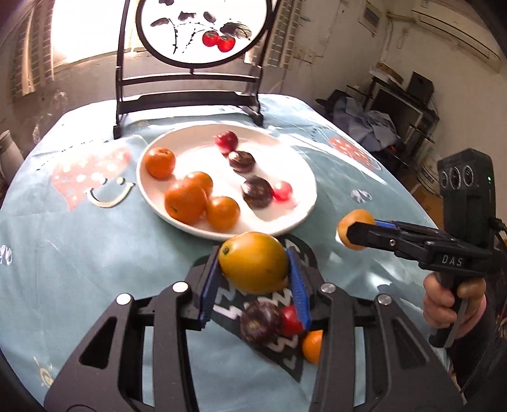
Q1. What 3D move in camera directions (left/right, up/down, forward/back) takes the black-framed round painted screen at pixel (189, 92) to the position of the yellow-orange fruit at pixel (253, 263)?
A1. 6.1 inches right, then 11.6 inches down, then 11.9 inches back

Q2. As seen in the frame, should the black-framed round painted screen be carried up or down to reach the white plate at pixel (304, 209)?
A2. down

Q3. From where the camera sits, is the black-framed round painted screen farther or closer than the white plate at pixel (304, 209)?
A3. farther

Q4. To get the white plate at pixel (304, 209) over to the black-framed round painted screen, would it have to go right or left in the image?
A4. left

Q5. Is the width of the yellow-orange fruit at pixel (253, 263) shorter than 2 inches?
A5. yes

